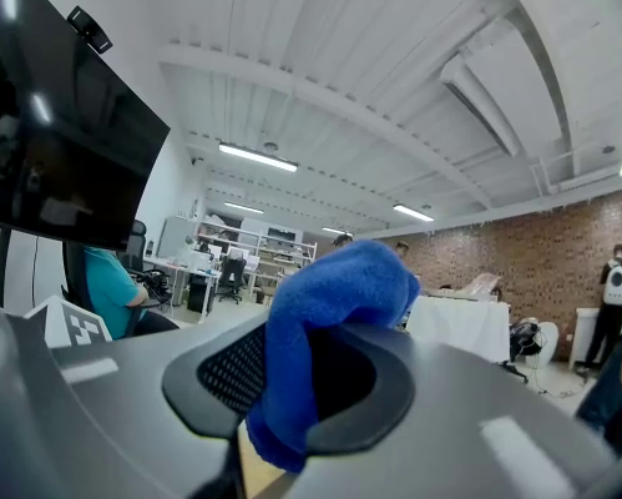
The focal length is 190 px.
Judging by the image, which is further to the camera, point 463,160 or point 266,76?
point 463,160

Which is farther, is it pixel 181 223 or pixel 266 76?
pixel 181 223

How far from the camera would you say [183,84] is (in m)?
1.467

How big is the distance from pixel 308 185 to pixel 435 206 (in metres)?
2.957

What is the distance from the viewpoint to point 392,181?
10.756ft

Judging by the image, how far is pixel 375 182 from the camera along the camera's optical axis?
345.2 centimetres

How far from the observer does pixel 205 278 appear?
291.0cm

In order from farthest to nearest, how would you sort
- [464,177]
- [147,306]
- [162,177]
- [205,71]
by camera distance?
1. [464,177]
2. [162,177]
3. [205,71]
4. [147,306]

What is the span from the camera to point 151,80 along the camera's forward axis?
108.9 centimetres

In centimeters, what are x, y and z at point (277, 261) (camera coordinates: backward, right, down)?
(-462.4, -82.7, 30.2)

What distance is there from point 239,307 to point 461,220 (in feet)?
17.018

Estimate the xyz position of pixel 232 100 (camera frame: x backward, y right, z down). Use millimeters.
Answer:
(-1801, -974, -1870)

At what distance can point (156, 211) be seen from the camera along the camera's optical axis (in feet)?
7.398

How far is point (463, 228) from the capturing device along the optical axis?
142.69 inches

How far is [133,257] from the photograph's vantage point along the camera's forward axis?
1586mm

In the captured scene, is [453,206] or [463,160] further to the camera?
[453,206]

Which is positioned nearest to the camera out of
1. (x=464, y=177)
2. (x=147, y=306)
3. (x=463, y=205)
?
(x=147, y=306)

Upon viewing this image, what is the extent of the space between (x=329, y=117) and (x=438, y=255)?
3.896 meters

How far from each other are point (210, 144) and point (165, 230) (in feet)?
5.603

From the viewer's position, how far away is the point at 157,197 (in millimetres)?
2199

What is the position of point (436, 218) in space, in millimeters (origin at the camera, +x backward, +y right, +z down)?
(-4253, 3152, -673)

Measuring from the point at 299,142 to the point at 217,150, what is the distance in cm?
154.0

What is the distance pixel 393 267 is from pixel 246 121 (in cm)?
293.6
